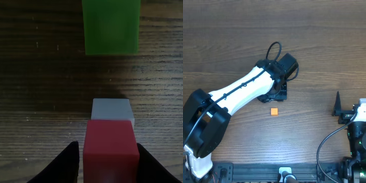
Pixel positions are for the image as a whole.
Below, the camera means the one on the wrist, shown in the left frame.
The sideways correction needed to align the end effector with the pale grey cube near (x=112, y=110) is 4 mm to the right.
The sideways correction needed to align the end effector with the green cube near (x=111, y=25) is 3 mm to the right.
The sideways correction needed to align the end effector with the red cube near (x=111, y=145) is 4 mm to the right.
The green cube near (x=111, y=25) is at a depth of 74 mm.
To bring the jaws onto the pale grey cube near (x=112, y=110) vertically in the wrist view, the gripper should travel 17 mm up.
Going by the hand-eye camera, the hand must shift toward the red cube near (x=111, y=145) up.
In image space, the end effector points at the green cube near (x=111, y=25) after moving up.
